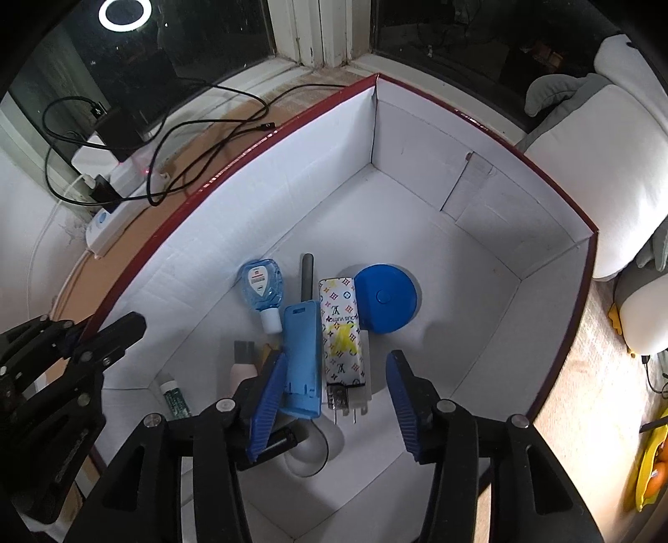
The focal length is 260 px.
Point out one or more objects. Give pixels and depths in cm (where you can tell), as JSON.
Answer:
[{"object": "white box", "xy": [480, 267], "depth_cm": 19.7}, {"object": "patterned charger", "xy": [345, 334], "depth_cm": 15.3}, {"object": "clear suction cup", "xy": [311, 455]}, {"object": "round blue lid", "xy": [386, 299], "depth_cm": 17.8}, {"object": "small clear-blue bottle", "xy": [263, 288]}, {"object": "blue phone stand", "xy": [303, 355], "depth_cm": 16.4}]

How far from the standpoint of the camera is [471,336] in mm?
181

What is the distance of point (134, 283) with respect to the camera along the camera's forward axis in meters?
0.108

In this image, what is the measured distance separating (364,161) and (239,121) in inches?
6.76

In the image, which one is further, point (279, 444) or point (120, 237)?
point (120, 237)

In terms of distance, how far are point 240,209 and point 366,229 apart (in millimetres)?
106

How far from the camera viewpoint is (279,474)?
0.155m

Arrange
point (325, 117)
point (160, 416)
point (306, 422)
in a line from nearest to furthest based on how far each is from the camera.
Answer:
point (160, 416) < point (325, 117) < point (306, 422)

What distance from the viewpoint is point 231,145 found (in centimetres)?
25.4

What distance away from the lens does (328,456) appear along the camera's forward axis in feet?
0.520

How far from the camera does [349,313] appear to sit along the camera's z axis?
15.7 centimetres

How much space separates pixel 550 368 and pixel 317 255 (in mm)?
177

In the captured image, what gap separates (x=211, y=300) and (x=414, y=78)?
39.4 centimetres

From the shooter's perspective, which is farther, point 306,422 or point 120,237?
point 120,237

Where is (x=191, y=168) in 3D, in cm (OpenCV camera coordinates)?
(-17.2, -14.5, 24.8)

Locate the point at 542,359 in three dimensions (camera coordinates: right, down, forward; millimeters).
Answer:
(102, 34, 93)

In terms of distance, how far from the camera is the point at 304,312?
0.172 metres

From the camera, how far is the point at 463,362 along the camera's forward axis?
176 mm
